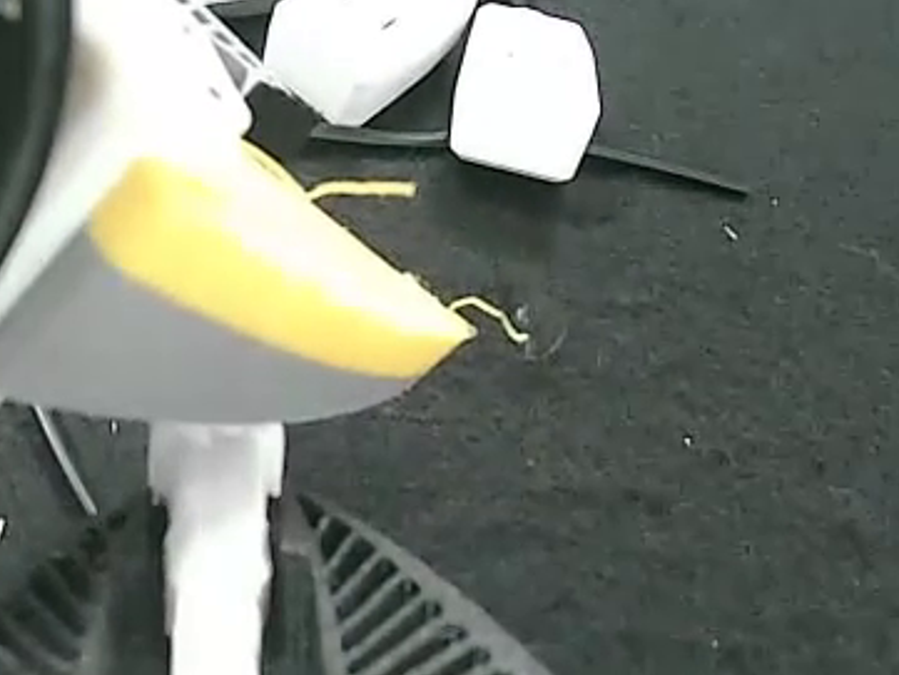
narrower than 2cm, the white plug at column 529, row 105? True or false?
False
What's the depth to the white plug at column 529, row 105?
I'd estimate 9.9in.
